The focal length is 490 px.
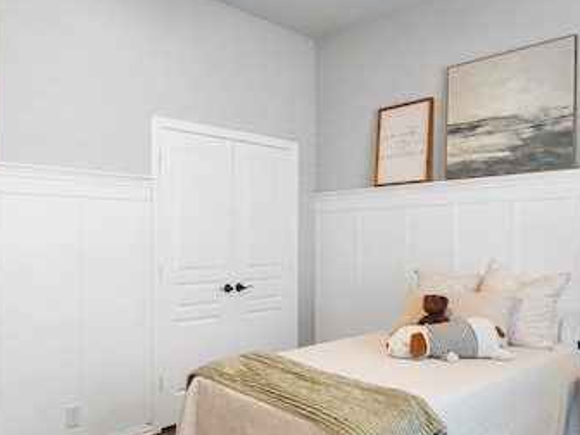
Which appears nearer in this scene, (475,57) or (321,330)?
(475,57)

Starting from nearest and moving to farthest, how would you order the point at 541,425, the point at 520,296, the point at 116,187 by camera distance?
the point at 541,425
the point at 520,296
the point at 116,187

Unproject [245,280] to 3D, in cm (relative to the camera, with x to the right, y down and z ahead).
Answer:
(-35, 50, 383)

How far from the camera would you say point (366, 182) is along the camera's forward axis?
399cm

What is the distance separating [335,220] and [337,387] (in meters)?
2.42

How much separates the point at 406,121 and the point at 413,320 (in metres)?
1.62

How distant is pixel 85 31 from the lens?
305 centimetres

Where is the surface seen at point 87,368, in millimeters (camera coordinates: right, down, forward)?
(-1251, 935, 2947)

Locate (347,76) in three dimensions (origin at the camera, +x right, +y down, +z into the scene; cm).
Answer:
(48, -118, 421)

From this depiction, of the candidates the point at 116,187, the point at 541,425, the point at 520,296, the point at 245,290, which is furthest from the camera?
the point at 245,290

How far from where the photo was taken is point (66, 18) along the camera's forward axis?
297 centimetres

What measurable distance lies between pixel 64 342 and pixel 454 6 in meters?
3.40

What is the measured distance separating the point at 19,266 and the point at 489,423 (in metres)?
2.50

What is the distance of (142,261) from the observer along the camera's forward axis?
3247 millimetres

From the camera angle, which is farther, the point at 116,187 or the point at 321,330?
the point at 321,330

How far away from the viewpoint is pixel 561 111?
298cm

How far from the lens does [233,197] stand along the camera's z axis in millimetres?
3785

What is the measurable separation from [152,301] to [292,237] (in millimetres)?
1357

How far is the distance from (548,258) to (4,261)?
3110 millimetres

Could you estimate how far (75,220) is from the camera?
2.95 meters

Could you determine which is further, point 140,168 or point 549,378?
point 140,168

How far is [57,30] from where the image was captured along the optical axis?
2929 mm

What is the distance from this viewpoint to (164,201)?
3.39m
